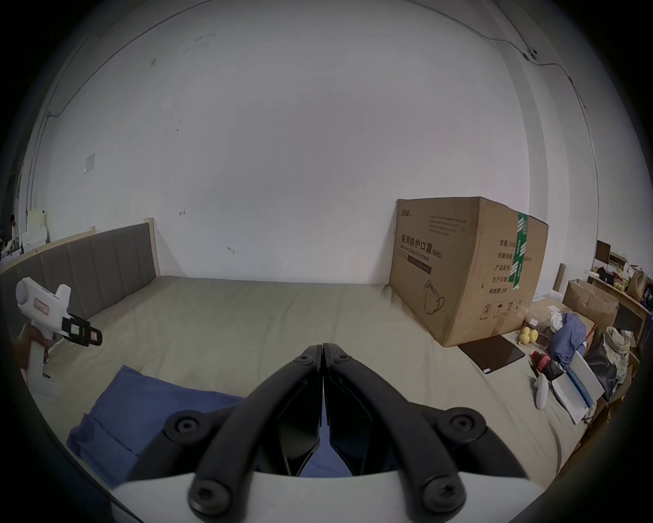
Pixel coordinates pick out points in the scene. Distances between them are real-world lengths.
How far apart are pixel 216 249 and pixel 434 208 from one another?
1.091 m

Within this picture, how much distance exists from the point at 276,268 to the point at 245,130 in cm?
78.1

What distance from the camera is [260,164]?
0.880 meters

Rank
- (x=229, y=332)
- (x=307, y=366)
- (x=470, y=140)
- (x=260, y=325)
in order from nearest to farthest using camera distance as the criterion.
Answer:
1. (x=307, y=366)
2. (x=229, y=332)
3. (x=260, y=325)
4. (x=470, y=140)

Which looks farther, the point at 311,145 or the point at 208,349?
the point at 311,145

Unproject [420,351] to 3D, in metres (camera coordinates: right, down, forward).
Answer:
(0.294, 0.280, 0.519)

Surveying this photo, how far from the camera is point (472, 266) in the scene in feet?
1.499

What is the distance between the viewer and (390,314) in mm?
747

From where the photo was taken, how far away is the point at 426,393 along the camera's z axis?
0.361 m

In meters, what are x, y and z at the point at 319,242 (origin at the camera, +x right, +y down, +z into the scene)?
(-0.035, -0.104, 1.015)

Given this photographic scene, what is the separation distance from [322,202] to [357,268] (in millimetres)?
408

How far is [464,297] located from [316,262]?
74.1cm

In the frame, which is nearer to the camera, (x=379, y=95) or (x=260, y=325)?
(x=260, y=325)

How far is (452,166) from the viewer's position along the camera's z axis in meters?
0.937

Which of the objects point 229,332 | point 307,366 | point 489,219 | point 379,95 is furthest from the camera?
point 379,95

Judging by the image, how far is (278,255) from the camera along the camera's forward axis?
1.016 m

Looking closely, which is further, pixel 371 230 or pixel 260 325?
pixel 371 230

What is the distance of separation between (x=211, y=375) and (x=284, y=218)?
78.5cm

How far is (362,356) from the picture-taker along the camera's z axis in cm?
50.4

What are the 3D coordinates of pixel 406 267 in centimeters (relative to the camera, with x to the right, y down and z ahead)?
(38.6, 2.6, 88.3)

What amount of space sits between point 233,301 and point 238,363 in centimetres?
38.8

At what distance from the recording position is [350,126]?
0.857 m

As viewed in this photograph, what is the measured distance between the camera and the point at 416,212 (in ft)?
2.599
